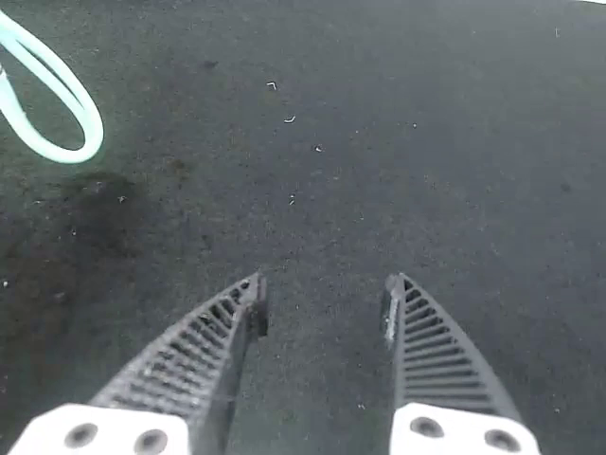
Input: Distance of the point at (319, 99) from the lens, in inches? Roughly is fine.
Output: The point at (319, 99) sits about 11 in away.
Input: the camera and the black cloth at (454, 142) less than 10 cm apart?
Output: no
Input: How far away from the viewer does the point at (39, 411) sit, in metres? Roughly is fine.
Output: The depth is 0.17 m.
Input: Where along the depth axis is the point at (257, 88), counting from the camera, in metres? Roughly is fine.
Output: Estimated at 0.28 m.
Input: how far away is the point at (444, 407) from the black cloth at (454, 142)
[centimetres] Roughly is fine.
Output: My estimate is 20 cm.
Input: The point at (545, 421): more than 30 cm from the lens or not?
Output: no
